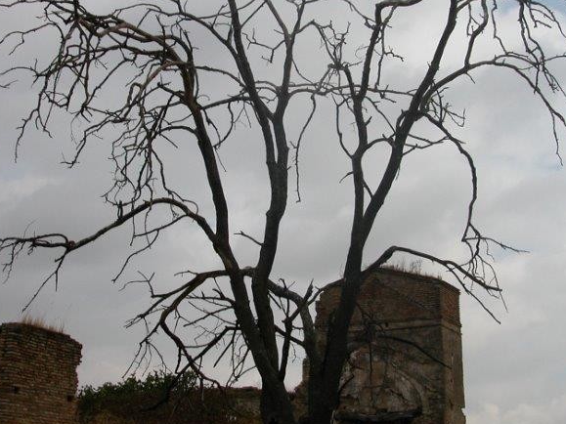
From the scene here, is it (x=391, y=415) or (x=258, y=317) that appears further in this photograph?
(x=391, y=415)

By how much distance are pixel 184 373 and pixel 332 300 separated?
457 inches

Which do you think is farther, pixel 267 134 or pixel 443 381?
pixel 443 381

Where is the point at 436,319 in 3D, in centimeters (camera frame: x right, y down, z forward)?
(374, 263, 1912)

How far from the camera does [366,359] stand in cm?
1976

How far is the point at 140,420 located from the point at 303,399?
4.04 m

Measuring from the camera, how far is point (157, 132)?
8123 millimetres

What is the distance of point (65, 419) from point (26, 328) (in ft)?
7.39

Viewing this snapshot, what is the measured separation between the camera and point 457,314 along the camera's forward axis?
19.9 metres

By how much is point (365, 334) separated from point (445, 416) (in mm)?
10459

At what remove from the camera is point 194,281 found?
807 centimetres

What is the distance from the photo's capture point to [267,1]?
9.67 m

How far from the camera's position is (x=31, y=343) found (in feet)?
54.7

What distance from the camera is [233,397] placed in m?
20.0

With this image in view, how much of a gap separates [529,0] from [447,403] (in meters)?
12.4

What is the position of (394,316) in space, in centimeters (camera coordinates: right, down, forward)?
(282, 264, 1981)

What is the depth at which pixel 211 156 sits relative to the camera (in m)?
8.58

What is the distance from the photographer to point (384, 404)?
19179 millimetres

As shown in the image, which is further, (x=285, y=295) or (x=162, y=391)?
(x=162, y=391)

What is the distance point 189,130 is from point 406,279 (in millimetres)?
12104

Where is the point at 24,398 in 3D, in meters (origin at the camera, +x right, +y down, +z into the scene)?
(-5.44, 3.92, 16.18)
